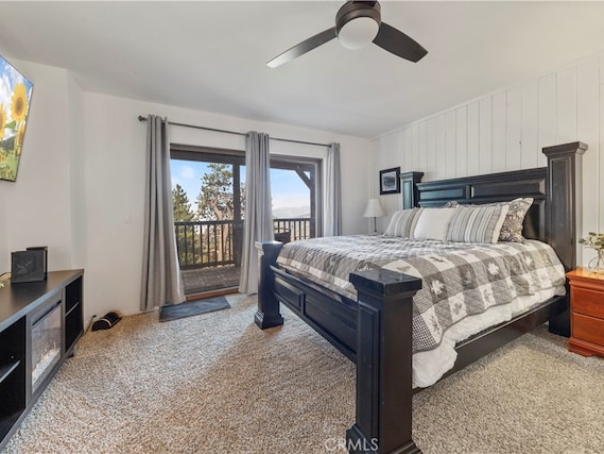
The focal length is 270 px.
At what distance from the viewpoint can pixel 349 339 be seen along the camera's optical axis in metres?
1.62

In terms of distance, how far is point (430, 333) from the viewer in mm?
1304

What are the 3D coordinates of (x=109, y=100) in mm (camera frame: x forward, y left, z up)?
(2945, 2140, 1407)

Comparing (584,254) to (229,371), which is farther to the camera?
(584,254)

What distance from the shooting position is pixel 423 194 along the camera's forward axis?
3737 mm

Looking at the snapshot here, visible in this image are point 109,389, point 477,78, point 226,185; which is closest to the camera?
point 109,389

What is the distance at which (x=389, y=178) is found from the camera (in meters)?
4.41

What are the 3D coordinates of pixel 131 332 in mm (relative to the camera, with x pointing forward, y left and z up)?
(2584, 1670, -1027)

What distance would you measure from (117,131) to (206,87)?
117 centimetres

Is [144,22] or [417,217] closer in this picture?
[144,22]

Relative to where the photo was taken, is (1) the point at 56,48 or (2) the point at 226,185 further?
(2) the point at 226,185

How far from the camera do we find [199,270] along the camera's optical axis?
431 centimetres

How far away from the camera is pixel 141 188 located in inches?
124

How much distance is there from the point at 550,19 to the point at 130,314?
182 inches

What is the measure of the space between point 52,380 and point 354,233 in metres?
3.97

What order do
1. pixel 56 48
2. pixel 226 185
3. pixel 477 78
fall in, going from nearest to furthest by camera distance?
1. pixel 56 48
2. pixel 477 78
3. pixel 226 185

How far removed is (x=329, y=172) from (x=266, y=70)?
205 cm

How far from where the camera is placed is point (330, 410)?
152 centimetres

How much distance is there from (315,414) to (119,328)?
7.47 ft

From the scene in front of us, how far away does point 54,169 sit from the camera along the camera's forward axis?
236cm

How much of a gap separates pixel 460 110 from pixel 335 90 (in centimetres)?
169

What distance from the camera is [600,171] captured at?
7.64 feet

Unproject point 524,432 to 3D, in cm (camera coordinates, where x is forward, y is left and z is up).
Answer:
(135, -113, -104)
